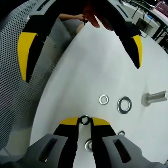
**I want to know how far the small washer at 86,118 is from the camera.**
Maybe 12.0cm.

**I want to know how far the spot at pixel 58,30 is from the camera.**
Maybe 13.6cm.

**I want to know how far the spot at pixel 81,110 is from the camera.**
Maybe 12.4cm.

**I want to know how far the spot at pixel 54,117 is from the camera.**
Maybe 11.9cm.

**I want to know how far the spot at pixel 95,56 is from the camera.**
Maybe 15.6cm.

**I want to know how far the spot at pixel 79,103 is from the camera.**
Maybe 12.7cm.

